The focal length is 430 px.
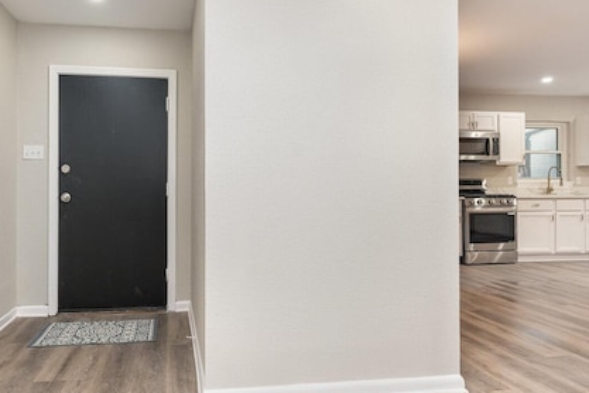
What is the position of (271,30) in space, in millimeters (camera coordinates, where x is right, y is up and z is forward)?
(-111, 768, 1954)

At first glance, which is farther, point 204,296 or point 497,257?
point 497,257

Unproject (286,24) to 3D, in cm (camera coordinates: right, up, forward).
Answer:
(-5, 80, 197)

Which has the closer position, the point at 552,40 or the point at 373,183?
the point at 373,183

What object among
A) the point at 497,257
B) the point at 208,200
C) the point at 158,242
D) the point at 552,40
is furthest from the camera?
the point at 497,257

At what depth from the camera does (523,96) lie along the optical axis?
22.1 ft

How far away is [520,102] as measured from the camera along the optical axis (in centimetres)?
671

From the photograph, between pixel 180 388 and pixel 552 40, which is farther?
pixel 552 40

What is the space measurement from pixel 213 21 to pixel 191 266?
2.03 meters

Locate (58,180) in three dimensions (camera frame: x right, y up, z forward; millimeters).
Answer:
(-1860, 126, 3118)

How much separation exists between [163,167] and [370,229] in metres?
1.93

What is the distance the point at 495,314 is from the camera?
3569mm

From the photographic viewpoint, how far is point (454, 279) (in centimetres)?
227

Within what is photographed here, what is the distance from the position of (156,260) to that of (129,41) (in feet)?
5.87

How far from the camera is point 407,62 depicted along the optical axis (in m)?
2.16

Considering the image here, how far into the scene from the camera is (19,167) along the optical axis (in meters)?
3.06

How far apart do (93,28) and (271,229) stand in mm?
2423

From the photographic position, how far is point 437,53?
220 centimetres

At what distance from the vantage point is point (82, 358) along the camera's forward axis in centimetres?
234

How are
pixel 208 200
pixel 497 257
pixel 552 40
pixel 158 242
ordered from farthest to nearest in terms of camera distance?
pixel 497 257
pixel 552 40
pixel 158 242
pixel 208 200

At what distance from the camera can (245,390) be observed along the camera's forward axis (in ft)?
6.41

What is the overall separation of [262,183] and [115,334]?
5.40 feet

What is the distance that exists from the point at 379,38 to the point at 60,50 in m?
2.49
